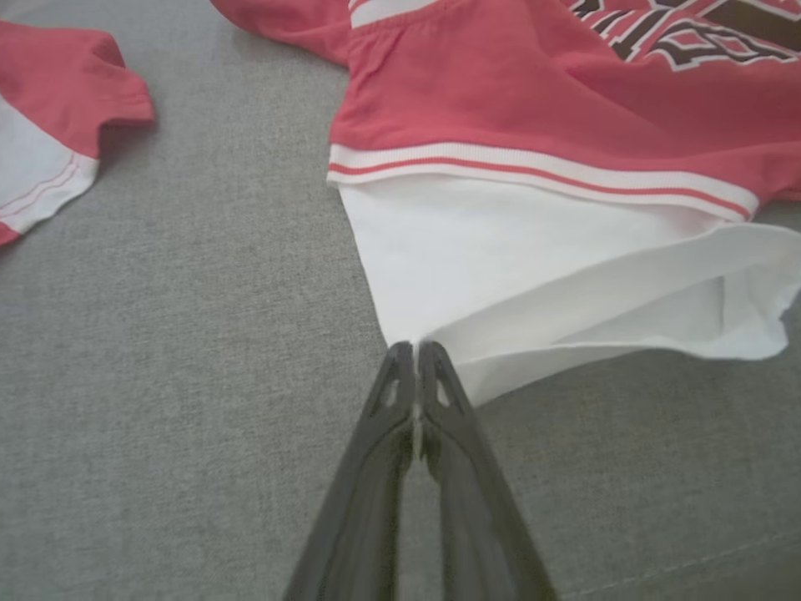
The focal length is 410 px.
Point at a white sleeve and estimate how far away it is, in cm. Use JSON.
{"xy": [549, 275], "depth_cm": 14.2}
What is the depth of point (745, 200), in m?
0.138
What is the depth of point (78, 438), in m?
0.124
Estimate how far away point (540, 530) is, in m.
0.117
